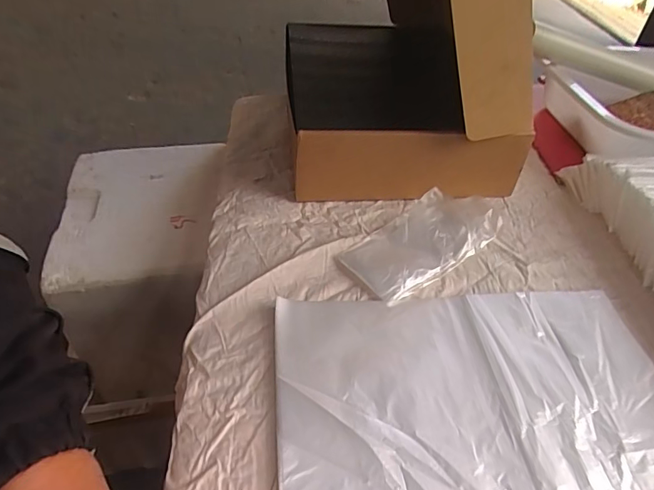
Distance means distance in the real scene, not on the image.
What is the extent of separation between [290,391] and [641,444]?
25.4 cm

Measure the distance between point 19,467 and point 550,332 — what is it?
392 millimetres

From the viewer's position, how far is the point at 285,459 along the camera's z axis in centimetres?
30.9

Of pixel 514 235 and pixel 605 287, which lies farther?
pixel 514 235

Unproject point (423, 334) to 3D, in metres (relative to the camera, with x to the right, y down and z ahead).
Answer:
(0.082, 0.076, 0.391)

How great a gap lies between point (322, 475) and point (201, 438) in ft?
0.299

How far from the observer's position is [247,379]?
35.9cm

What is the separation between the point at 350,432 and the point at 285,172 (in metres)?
0.332

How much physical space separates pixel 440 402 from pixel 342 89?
1.229 ft

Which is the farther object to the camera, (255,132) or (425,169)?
(255,132)

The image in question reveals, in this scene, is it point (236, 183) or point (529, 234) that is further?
point (236, 183)

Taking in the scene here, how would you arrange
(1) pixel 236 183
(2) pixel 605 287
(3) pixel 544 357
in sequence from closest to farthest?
(3) pixel 544 357, (2) pixel 605 287, (1) pixel 236 183

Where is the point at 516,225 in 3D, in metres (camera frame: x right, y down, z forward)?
(0.208, -0.022, 0.506)

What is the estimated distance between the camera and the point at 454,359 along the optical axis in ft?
1.223

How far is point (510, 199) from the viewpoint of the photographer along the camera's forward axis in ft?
1.771

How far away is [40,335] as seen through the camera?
11.51 inches

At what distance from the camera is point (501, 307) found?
1.348ft

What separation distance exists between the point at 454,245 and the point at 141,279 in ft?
1.365

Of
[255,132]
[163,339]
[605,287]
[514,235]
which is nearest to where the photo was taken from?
[605,287]

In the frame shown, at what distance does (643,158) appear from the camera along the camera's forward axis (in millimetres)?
535

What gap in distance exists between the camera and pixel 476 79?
44.0 centimetres

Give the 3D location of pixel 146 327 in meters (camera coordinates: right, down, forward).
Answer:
(-0.274, 0.125, 0.700)

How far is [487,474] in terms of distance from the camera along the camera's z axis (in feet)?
1.014
